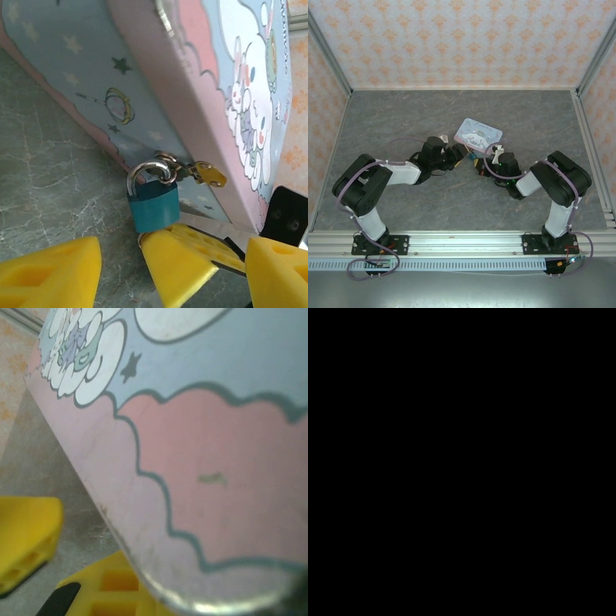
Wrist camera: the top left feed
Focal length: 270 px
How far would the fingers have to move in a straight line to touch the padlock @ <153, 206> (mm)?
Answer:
33
